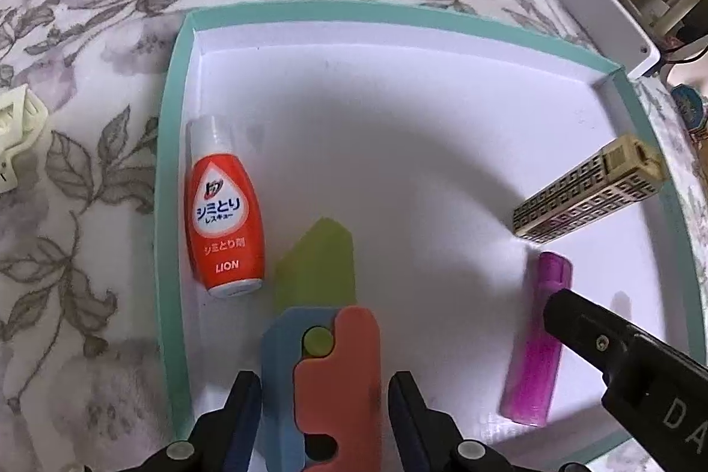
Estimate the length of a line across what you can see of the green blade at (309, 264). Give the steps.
Actual size ~ 2.9 cm
Edges: (276, 267), (353, 262)
Size in pixels = sqrt((353 - 276)**2 + (267 - 262)**2) = 77 px
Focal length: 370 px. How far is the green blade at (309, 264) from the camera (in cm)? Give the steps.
Depth = focal length * actual size / size in pixels = 370 * 2.9 / 77 = 13.9 cm
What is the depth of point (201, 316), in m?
0.139
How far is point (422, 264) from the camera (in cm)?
15.2
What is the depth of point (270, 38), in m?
0.159
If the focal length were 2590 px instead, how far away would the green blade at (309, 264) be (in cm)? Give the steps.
Depth = focal length * actual size / size in pixels = 2590 * 2.9 / 77 = 97.5 cm
